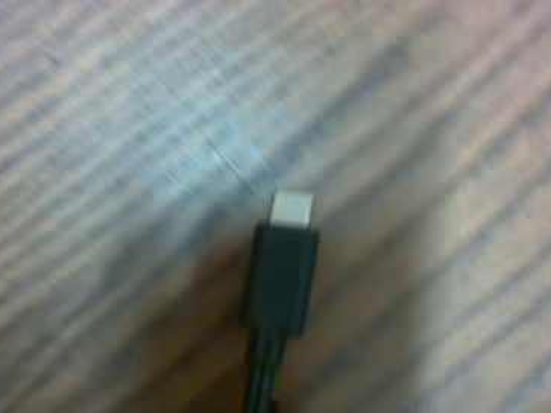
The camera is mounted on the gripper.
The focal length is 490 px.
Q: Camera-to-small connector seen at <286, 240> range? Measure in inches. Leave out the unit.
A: 4
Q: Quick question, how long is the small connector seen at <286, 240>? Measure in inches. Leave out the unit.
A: 1
